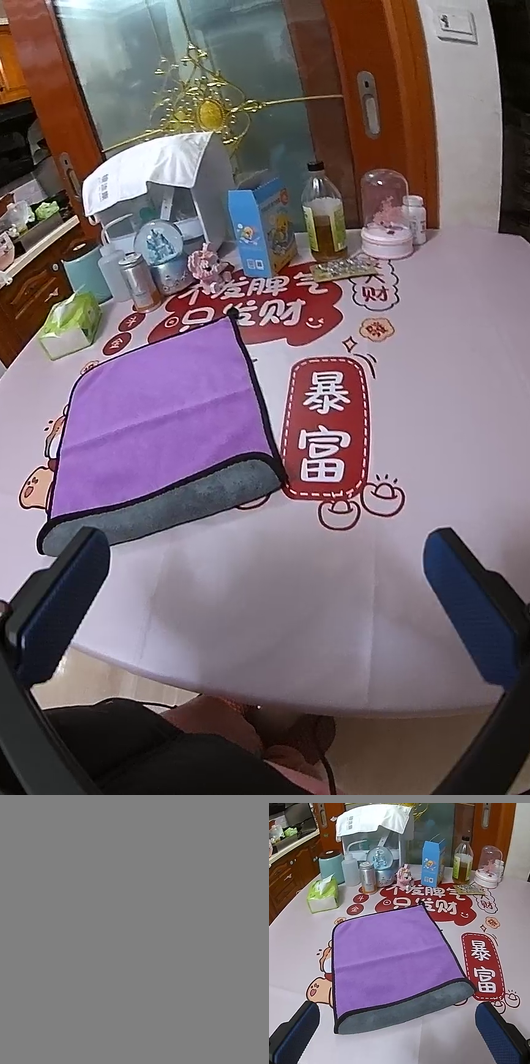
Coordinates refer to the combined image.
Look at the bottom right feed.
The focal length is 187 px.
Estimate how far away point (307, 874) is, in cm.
175.1
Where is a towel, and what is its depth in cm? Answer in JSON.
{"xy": [393, 963], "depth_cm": 42.9}
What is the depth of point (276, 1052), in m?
0.06
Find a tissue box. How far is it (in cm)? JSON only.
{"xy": [322, 895], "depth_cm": 56.1}
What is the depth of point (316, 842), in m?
1.77
